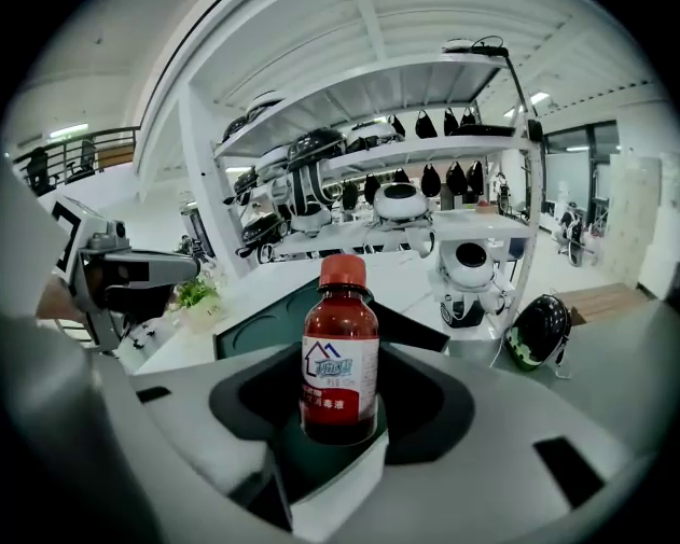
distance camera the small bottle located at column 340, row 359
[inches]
Roughly 3.5 in.
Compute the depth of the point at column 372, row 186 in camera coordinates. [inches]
Its depth is about 48.3 in.
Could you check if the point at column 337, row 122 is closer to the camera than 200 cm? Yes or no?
yes
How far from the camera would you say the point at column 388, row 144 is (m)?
Roughly 0.594 m.
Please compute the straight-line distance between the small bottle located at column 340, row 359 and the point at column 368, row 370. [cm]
They're about 2.0 cm apart.
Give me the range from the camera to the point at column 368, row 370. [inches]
I'd say 3.6 in.
